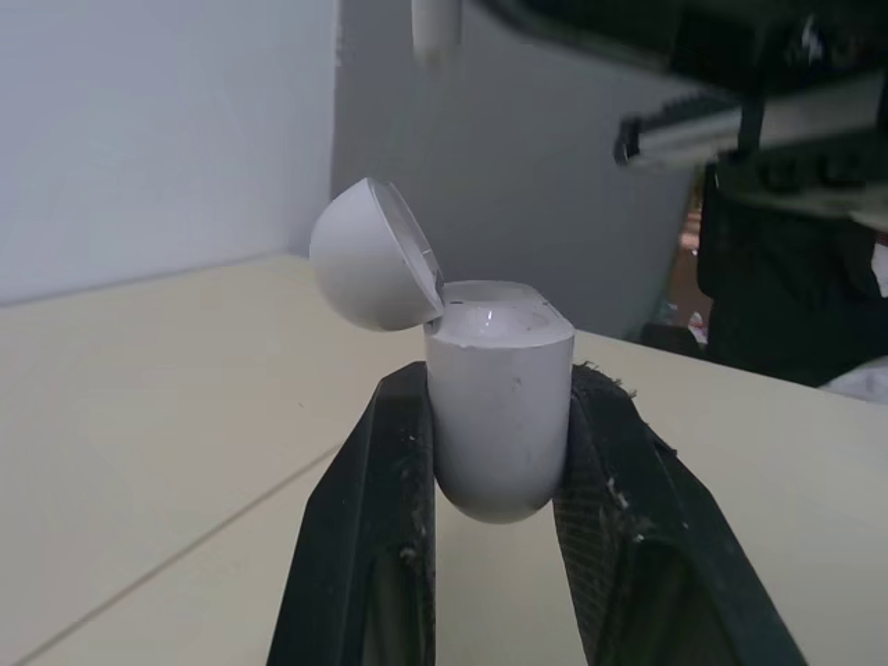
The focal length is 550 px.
(1) Hey, how wide's the lid at pixel (378,274), in millimeters? Digits only.
Solution: 16
(2) Estimate the camera's range to the lid at pixel (378,274). [millimeters] Digits only.
Solution: 71
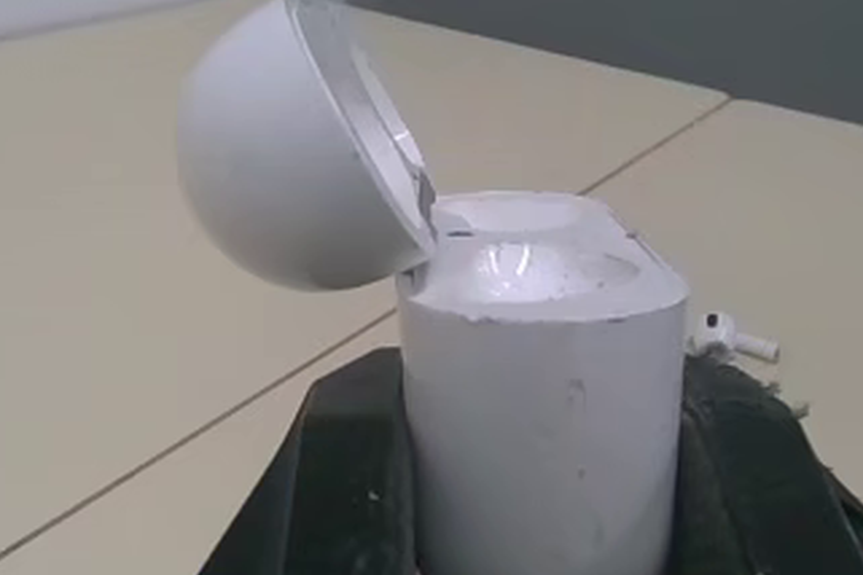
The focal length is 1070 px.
(3) Estimate the camera's range to the lid at pixel (302,165). [millimeters] Digits only.
Solution: 71
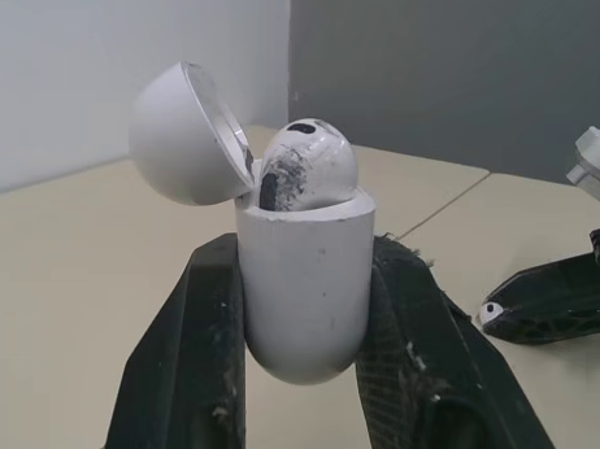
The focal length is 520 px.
(4) Estimate the camera's range to the lid at pixel (188,142). [millimeters] Digits only.
Solution: 70
